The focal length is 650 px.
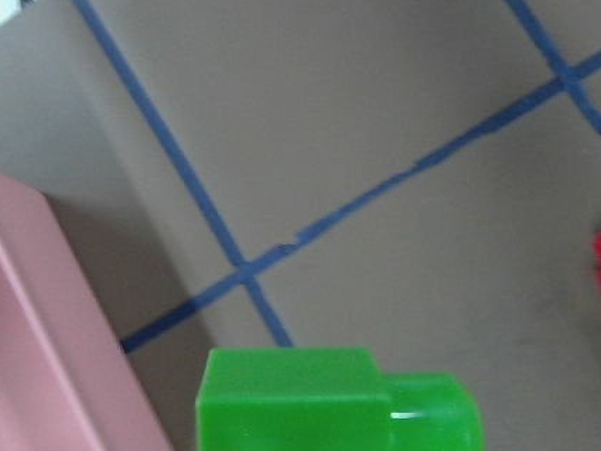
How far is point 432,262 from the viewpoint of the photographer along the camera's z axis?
1.340ft

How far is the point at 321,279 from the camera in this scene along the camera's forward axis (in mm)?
416

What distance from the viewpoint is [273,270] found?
0.421m

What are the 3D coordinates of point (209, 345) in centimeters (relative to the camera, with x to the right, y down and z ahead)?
(-5.9, 7.8, 42.3)

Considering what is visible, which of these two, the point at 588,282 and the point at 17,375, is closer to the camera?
the point at 588,282

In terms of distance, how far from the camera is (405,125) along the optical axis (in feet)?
1.364

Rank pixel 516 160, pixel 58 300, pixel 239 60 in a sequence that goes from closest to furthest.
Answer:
pixel 58 300
pixel 516 160
pixel 239 60

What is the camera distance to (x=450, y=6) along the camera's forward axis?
1.367 ft

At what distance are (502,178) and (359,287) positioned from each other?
0.364 ft

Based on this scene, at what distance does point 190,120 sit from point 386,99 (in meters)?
0.129

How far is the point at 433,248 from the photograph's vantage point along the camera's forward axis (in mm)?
409

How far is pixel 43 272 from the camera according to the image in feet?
1.229

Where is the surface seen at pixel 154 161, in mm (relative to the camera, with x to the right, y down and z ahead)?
(-97, -42, 436)

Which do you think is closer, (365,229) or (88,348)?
(88,348)

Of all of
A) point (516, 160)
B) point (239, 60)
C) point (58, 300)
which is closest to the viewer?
point (58, 300)

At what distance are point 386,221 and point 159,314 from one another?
0.527 ft

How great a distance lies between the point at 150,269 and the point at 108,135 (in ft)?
0.313

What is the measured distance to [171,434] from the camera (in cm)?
42.2

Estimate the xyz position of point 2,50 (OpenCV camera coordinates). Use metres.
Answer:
(-0.207, -0.122, 0.455)

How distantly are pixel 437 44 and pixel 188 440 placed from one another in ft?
0.983

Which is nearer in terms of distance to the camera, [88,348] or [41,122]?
[88,348]

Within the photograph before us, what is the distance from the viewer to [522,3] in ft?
1.348

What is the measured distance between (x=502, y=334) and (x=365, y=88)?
0.176 m
